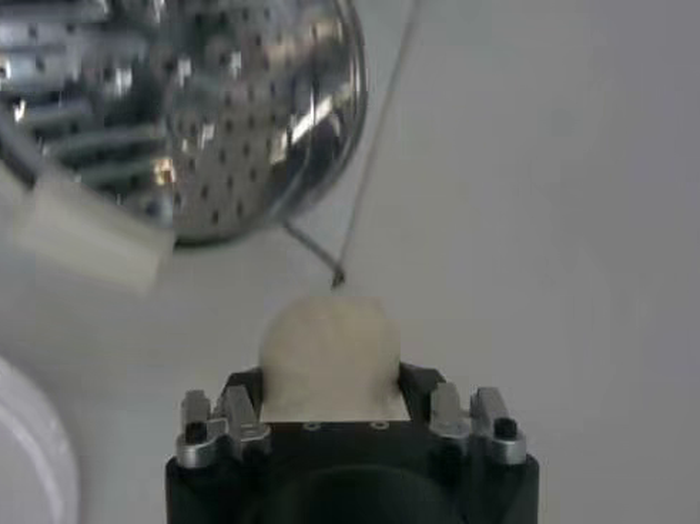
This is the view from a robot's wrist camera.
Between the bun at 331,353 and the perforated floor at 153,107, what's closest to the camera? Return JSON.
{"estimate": "bun"}

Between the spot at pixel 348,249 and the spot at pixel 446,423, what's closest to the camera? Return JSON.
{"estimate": "spot at pixel 446,423"}

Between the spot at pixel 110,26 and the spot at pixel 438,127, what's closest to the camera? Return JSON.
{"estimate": "spot at pixel 110,26"}

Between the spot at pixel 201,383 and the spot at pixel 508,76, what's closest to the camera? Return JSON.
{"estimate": "spot at pixel 201,383"}

